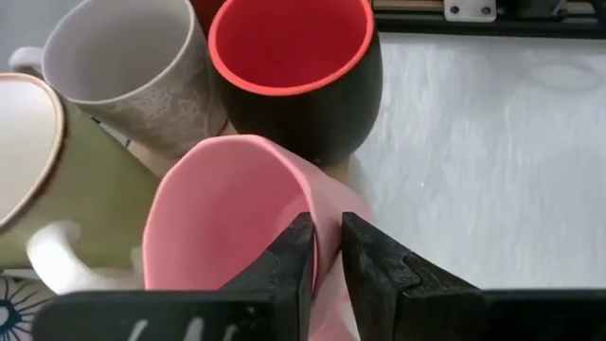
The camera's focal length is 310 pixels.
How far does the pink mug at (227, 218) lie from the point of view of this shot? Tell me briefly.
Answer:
Estimated at 0.152 m.
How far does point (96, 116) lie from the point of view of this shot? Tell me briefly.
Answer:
Estimated at 0.194 m.
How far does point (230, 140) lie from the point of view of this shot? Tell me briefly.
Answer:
Estimated at 0.123 m.
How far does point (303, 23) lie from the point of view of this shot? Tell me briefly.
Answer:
Estimated at 0.190 m.
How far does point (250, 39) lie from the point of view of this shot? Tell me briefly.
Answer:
Estimated at 0.187 m.
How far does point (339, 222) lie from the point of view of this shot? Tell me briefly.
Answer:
Estimated at 0.101 m.
